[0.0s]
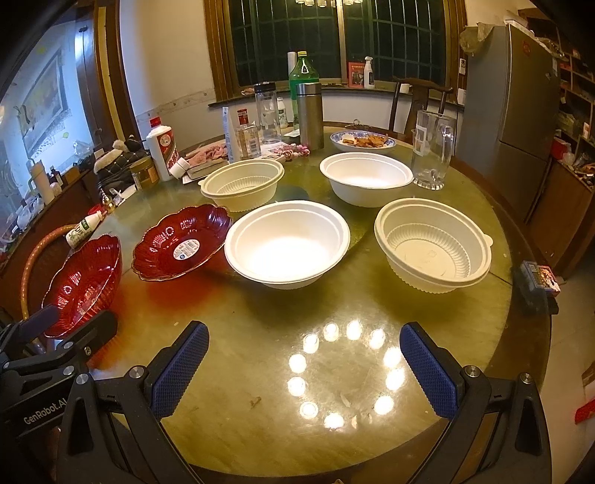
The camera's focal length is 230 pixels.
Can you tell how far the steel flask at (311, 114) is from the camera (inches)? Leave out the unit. 19.8
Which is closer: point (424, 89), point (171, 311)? point (171, 311)
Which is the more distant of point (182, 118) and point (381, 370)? point (182, 118)
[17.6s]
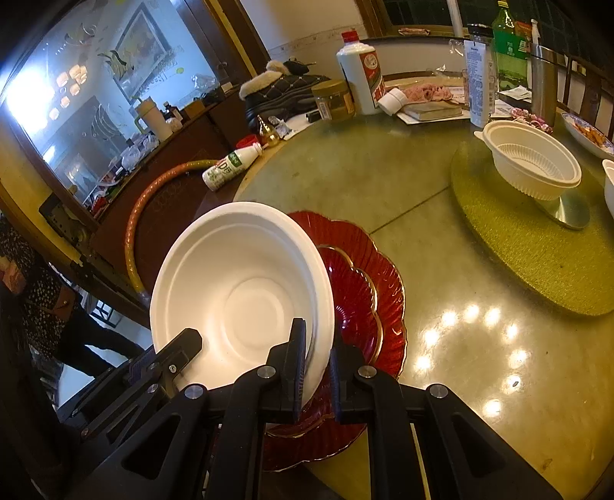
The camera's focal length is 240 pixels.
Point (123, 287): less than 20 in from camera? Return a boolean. false
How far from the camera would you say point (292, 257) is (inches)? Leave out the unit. 5.1
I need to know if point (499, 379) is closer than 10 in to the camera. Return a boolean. true
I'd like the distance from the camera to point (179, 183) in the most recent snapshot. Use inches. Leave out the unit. 37.4
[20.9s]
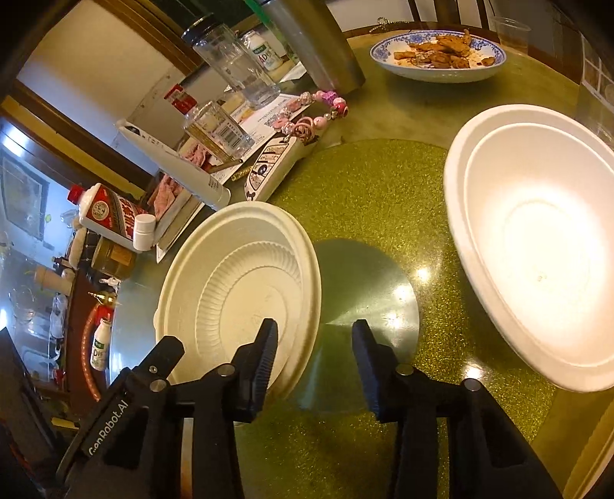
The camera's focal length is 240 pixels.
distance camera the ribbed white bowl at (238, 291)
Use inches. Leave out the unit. 7.4
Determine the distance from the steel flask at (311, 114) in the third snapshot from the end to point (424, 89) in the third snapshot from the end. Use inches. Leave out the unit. 39.4
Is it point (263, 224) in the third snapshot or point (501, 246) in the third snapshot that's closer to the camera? point (501, 246) in the third snapshot
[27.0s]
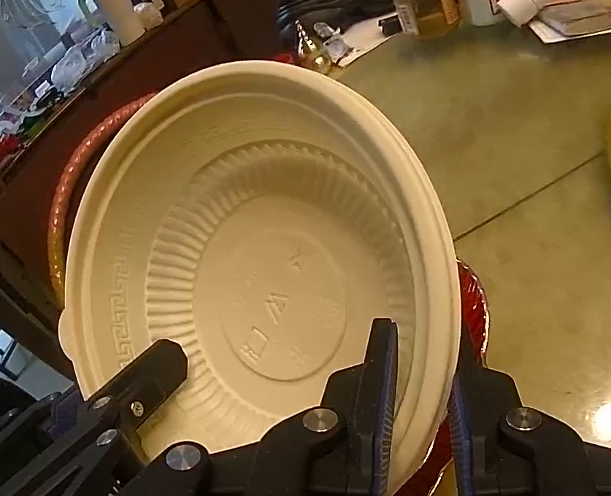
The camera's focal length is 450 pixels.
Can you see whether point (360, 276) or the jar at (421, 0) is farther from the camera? jar at (421, 0)
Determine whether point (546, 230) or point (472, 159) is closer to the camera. point (546, 230)
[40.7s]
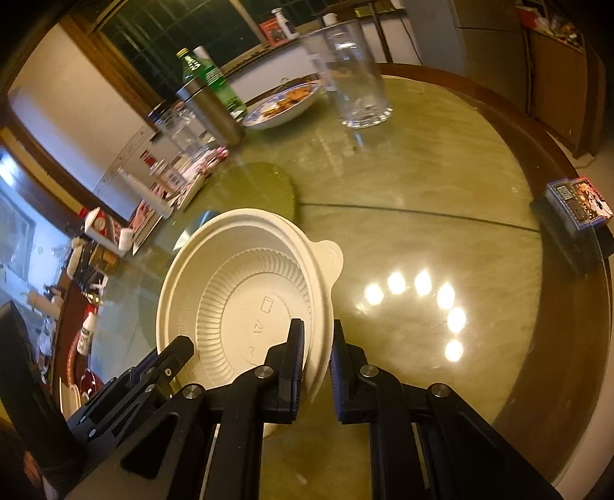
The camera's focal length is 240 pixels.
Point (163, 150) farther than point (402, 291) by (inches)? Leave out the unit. 44.5
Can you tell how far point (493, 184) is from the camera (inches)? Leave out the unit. 7.4
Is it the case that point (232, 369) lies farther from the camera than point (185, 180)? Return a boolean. false
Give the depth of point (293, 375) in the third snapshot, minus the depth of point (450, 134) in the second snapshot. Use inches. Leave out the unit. -8.2
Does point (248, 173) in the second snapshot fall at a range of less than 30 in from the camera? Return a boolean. true
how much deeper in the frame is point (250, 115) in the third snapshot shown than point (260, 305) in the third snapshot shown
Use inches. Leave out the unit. 6.3
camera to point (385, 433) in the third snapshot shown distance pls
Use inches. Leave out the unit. 4.3
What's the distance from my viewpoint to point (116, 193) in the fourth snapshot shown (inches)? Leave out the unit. 6.3
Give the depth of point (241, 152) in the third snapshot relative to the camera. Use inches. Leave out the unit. 10.6
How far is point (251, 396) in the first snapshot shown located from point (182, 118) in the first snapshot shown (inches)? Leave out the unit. 78.1
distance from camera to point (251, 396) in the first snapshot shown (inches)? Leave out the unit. 7.6
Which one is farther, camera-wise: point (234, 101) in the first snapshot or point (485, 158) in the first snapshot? point (234, 101) in the first snapshot
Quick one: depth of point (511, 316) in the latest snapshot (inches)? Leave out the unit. 5.3
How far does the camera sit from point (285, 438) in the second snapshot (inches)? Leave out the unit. 4.5
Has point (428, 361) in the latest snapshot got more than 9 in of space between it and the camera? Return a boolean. false
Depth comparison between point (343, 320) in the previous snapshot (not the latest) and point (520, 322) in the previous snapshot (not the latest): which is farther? point (520, 322) in the previous snapshot (not the latest)
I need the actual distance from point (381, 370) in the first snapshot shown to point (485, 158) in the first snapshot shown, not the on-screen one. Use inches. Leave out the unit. 59.6
